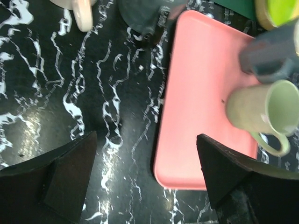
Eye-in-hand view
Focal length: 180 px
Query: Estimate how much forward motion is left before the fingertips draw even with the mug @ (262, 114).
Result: Roughly 9.7 centimetres
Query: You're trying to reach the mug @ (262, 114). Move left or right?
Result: Right
